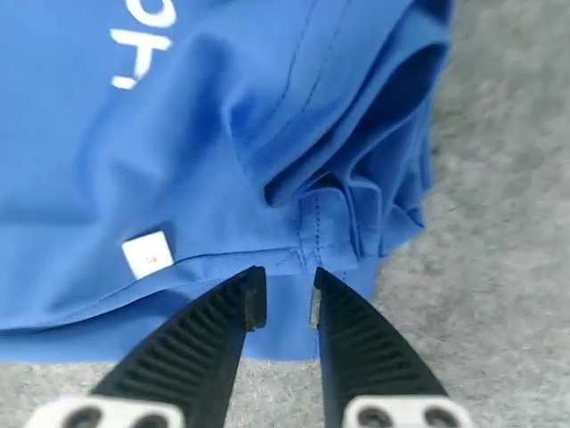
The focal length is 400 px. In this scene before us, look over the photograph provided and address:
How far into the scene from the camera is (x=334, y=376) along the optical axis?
0.087 m

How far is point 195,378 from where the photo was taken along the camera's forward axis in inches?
3.38

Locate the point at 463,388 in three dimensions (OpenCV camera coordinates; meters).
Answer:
(0.085, 0.087, 0.201)

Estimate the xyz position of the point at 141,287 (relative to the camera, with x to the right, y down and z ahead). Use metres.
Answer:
(-0.063, 0.030, 0.167)

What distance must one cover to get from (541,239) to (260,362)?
138 millimetres

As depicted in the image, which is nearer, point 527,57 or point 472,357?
point 527,57

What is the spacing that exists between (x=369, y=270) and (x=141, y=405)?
0.369ft

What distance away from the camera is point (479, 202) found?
0.160 m

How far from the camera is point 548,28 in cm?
13.6

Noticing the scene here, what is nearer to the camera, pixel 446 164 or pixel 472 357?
pixel 446 164

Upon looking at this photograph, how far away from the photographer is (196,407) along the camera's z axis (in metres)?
0.079

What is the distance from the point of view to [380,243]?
15.0 centimetres

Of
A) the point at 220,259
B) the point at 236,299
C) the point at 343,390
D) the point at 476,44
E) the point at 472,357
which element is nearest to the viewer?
the point at 343,390

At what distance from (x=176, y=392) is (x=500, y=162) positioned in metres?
0.137

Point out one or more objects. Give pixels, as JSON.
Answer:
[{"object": "blue shirt", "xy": [178, 168]}]

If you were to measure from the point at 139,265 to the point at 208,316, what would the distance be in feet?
0.232

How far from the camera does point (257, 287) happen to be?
0.124m

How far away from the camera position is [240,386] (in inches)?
8.09
